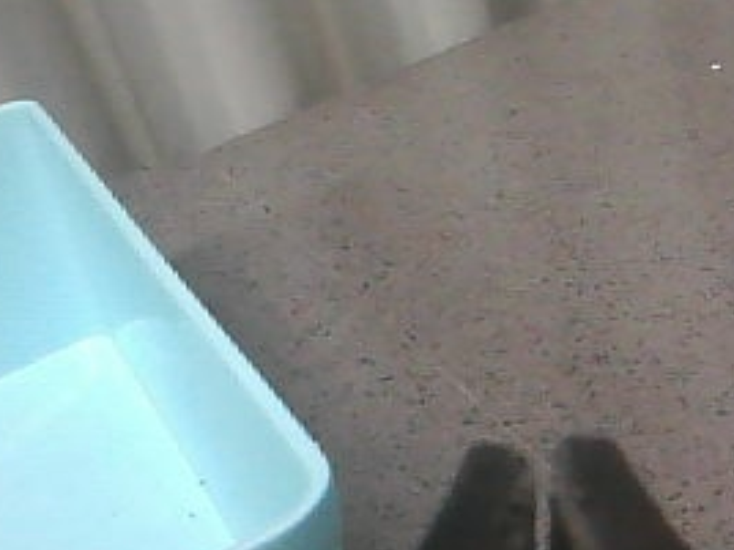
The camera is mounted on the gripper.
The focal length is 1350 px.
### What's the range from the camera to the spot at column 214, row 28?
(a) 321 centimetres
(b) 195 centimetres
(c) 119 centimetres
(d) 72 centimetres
d

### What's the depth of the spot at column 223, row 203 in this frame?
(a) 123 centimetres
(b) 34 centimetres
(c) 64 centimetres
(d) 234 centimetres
c

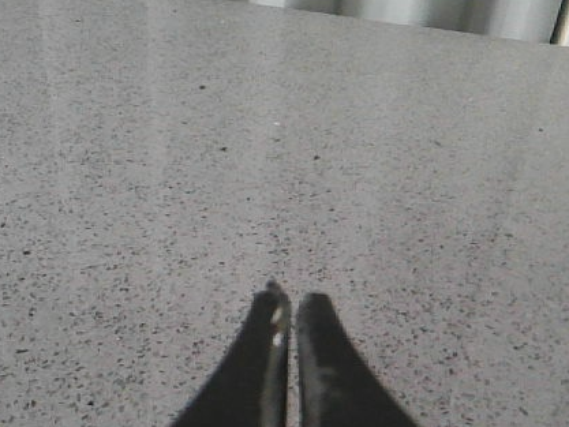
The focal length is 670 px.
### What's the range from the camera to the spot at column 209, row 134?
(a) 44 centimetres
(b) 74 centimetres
a

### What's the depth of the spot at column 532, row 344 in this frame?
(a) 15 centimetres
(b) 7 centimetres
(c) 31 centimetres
c

